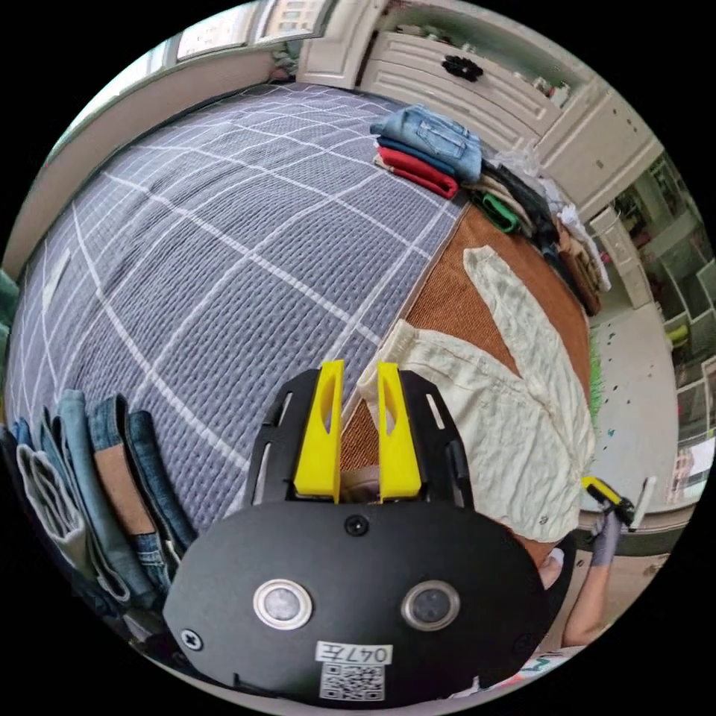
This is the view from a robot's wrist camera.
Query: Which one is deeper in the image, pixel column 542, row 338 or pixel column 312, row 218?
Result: That's pixel column 542, row 338.
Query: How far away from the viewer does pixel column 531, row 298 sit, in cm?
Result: The camera is 50.9 centimeters from pixel column 531, row 298.
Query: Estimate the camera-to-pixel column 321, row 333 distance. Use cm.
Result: Depth: 31.5 centimeters.
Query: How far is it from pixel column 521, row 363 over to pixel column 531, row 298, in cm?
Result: Looks like 26.2 centimeters.
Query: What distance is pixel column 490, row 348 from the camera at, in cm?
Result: 41.4 centimeters.
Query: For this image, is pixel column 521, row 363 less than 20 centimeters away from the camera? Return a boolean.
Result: false
